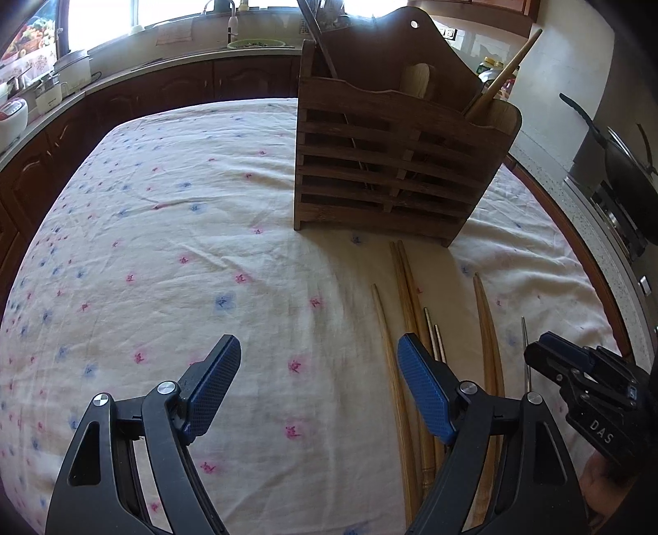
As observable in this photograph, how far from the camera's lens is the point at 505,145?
0.12 meters

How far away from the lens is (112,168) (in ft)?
0.76

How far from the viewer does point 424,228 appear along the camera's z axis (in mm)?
193

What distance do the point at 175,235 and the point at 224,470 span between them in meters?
0.17

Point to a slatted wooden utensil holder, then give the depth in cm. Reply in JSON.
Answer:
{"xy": [395, 165], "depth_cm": 14.7}

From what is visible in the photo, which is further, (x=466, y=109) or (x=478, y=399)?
(x=466, y=109)

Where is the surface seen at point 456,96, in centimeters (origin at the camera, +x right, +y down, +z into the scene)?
(11.0, -13.7, 14.3)

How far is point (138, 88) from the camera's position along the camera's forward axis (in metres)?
0.72

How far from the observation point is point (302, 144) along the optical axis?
0.14m

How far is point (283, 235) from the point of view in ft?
0.62

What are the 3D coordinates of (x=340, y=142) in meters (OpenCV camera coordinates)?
(0.014, -0.077, 0.139)

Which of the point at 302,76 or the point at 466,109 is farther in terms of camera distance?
the point at 466,109

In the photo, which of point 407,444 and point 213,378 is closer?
point 213,378

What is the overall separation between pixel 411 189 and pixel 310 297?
0.331 ft

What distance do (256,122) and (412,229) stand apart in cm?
27.2

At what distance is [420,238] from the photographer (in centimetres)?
20.6

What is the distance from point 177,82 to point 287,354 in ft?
4.14

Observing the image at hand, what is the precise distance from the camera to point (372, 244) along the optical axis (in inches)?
7.67

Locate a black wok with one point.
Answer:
[625, 165]
